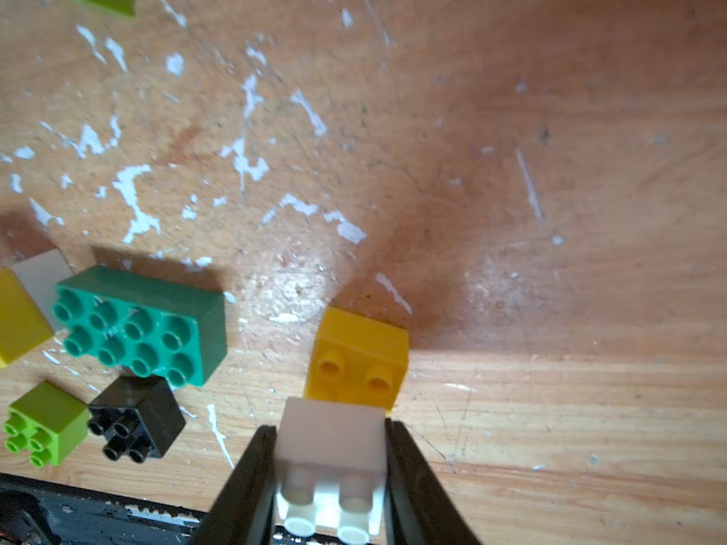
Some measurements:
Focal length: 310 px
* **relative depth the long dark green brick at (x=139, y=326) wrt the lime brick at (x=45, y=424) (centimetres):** -5
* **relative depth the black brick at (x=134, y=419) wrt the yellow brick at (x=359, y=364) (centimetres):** 3
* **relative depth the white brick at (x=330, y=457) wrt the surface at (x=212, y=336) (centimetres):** -4
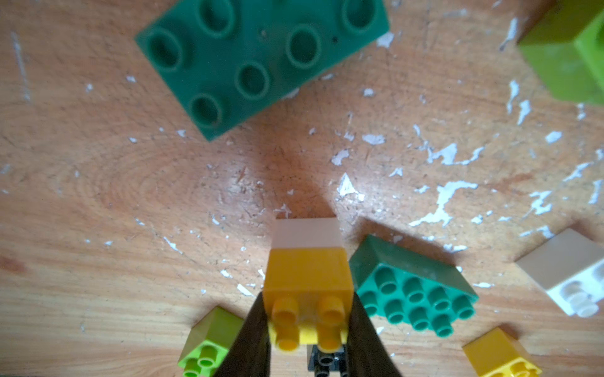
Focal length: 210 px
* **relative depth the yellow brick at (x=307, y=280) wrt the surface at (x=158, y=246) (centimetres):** -3
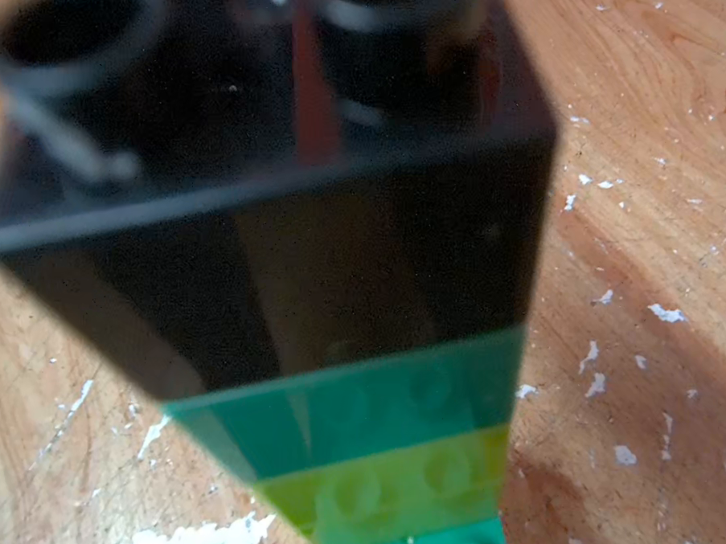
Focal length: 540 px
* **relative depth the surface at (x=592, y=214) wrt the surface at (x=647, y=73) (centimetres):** -4
